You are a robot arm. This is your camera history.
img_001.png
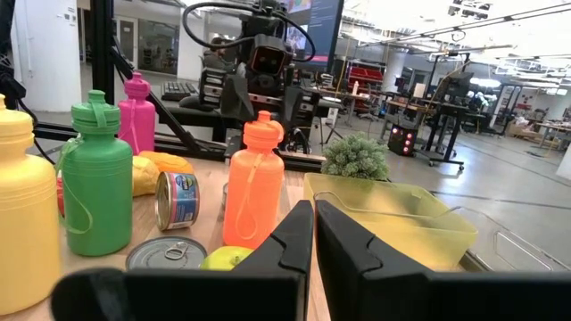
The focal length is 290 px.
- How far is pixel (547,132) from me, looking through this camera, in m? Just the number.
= 5.25
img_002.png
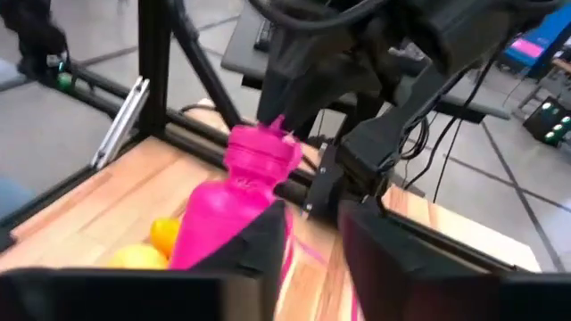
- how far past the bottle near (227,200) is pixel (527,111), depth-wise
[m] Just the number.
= 4.36
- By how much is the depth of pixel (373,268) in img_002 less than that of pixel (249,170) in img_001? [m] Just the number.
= 0.27
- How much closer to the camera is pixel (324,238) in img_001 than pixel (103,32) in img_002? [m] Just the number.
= 2.48
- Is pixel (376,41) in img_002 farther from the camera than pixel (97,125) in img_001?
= no
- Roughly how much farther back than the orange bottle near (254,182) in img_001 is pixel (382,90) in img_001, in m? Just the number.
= 5.18
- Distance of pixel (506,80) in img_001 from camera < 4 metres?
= no
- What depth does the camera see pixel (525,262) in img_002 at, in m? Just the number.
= 0.55
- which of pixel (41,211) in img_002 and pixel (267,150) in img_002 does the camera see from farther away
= pixel (41,211) in img_002
